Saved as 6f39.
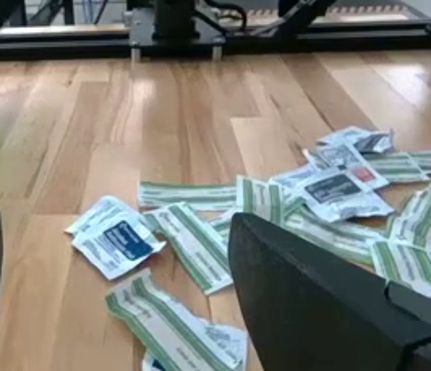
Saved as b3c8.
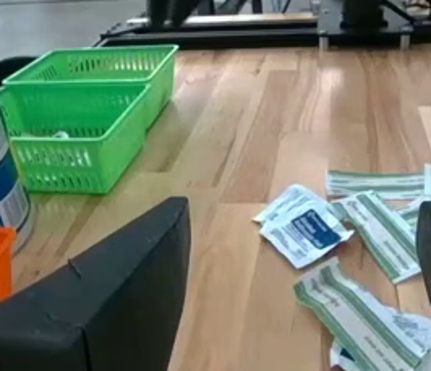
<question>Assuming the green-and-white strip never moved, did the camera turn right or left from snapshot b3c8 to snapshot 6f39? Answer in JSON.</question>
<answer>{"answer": "right"}</answer>
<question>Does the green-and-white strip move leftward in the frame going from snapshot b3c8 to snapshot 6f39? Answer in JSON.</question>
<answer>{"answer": "yes"}</answer>
